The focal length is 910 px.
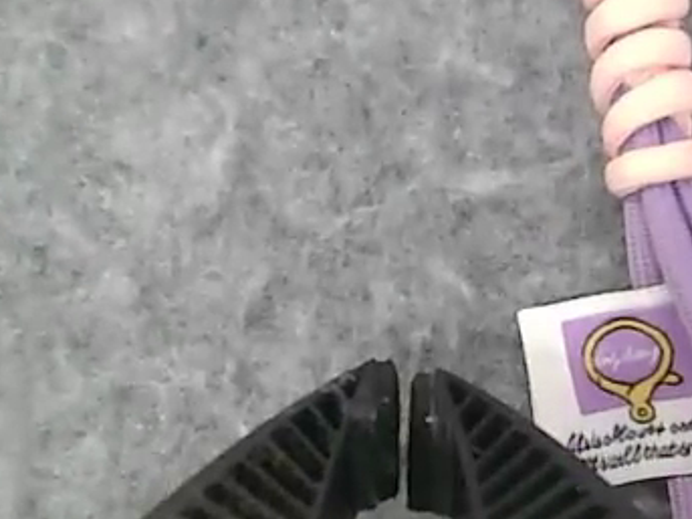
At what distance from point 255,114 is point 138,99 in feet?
0.055

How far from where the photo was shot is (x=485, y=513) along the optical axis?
97 millimetres

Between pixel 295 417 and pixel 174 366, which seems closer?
pixel 295 417

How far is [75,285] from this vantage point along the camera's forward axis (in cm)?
13.8

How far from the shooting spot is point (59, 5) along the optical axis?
0.464ft

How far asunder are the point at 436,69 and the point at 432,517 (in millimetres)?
68

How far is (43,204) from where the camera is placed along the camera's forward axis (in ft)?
0.455

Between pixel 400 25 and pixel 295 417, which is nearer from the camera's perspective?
pixel 295 417

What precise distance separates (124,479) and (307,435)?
34 millimetres

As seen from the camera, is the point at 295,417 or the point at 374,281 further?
the point at 374,281

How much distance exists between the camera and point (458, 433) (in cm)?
11.2

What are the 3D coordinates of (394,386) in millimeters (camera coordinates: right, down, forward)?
(7, 18, 127)

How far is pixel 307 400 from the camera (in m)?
0.117

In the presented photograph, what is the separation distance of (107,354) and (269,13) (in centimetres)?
5.6

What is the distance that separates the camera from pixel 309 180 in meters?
0.139

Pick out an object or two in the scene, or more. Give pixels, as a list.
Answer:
- pink-and-purple pull cord (640, 43)

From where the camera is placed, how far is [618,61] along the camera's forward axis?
0.438 ft

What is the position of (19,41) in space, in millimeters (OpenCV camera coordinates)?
(-47, -32, 141)
